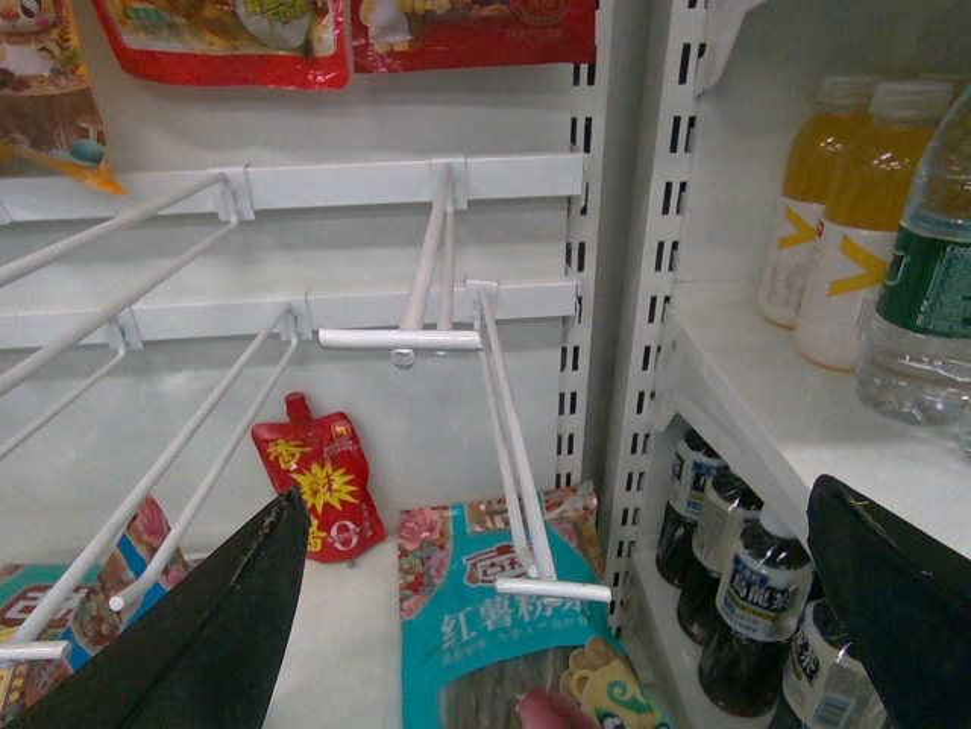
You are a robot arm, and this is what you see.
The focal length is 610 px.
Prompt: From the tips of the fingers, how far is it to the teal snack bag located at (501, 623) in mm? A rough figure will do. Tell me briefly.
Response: roughly 423 millimeters

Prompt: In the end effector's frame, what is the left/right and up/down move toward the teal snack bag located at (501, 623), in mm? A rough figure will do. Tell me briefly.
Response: You'd move 8 millimeters to the left and 343 millimeters down.

